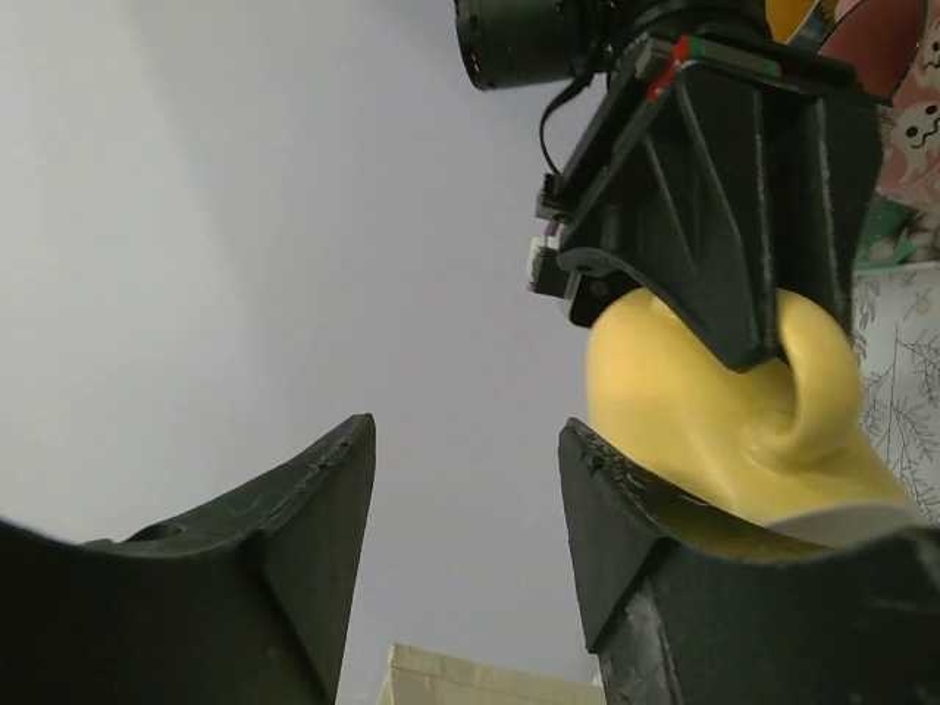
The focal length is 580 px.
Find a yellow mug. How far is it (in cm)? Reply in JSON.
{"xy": [765, 441], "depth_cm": 13.4}
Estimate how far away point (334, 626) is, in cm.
11.0
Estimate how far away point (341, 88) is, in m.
0.603
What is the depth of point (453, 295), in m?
0.614
